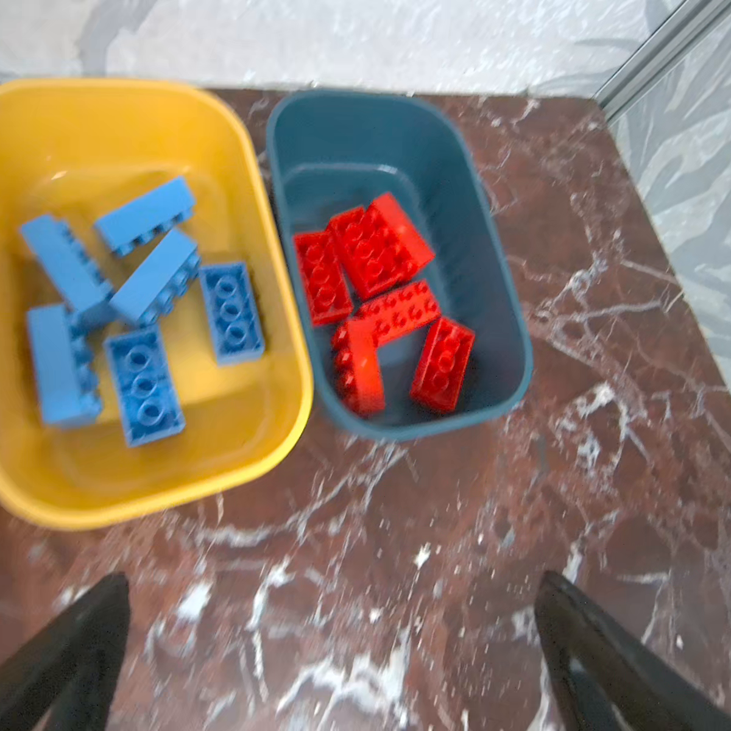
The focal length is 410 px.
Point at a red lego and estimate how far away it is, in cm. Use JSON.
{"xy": [445, 356], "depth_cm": 32.2}
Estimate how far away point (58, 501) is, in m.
0.207
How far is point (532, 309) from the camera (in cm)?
39.4
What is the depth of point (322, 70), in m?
0.404
